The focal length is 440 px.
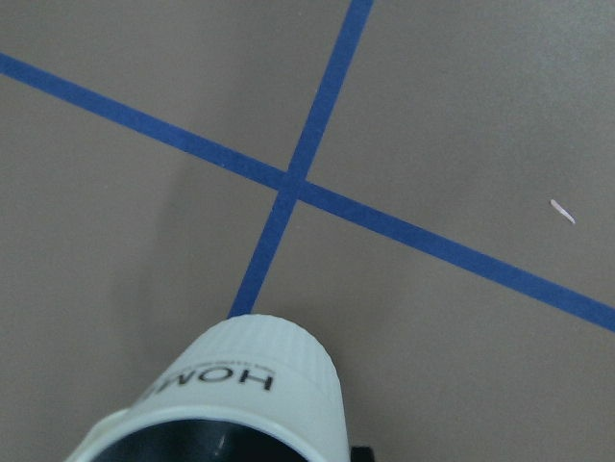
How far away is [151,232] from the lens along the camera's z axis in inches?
8.88

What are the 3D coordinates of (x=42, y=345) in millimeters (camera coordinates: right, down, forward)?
(-141, 61, 234)

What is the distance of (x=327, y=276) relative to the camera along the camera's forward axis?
21.8 centimetres

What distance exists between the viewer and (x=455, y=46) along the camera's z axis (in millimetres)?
206

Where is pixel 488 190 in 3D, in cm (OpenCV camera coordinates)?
(8.4, -1.8, 20.7)

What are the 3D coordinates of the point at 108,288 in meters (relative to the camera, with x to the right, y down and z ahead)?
(-0.103, 0.030, 0.229)

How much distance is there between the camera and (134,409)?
0.369 feet

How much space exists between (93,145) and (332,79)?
126 mm

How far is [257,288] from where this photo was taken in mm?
221

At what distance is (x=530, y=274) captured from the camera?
207 millimetres

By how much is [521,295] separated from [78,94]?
0.790 ft

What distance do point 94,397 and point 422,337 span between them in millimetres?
172

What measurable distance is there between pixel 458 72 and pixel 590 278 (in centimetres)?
11.3

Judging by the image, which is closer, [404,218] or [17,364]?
[404,218]

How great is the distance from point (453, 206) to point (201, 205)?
0.12 m

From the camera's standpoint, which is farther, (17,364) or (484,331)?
(17,364)

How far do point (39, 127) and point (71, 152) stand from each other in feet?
0.07

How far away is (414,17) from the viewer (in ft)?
0.68

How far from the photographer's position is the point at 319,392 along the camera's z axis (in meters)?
0.13

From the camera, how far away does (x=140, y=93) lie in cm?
22.5

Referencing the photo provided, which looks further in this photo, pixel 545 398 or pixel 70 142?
pixel 70 142
